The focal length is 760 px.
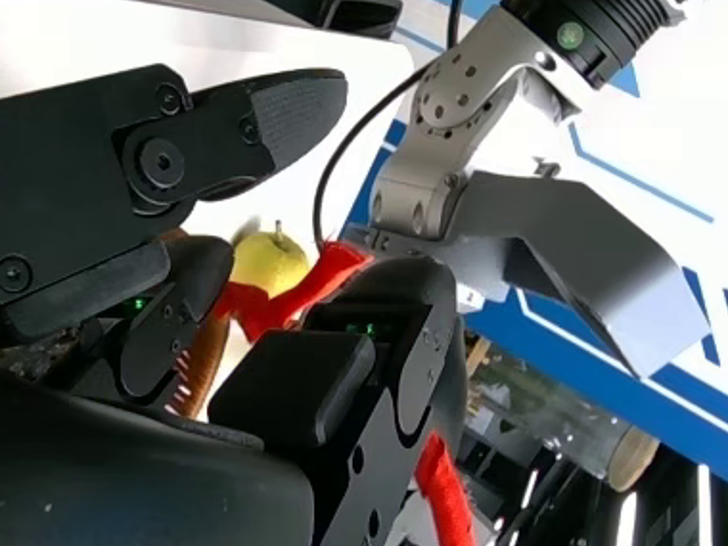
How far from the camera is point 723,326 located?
1204mm

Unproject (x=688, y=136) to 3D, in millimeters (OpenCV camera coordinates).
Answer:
(477, -201, 1133)

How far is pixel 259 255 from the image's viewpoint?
49.2cm

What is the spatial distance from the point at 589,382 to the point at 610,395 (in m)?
0.040

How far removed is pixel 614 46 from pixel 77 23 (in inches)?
8.24

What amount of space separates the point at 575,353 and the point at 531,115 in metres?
1.049

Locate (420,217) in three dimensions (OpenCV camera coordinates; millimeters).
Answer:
(24, -24, 326)

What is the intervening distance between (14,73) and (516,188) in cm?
18.3

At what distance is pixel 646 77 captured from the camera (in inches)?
44.44

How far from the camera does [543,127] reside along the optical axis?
33.2 cm

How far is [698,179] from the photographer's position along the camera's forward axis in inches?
45.18

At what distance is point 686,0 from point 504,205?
11.9cm

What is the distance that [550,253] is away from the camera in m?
0.261

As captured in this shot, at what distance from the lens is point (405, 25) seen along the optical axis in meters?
1.244

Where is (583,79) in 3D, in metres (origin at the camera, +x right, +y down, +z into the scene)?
(0.091, -0.081, 0.318)

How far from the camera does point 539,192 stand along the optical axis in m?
0.279

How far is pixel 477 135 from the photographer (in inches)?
12.54
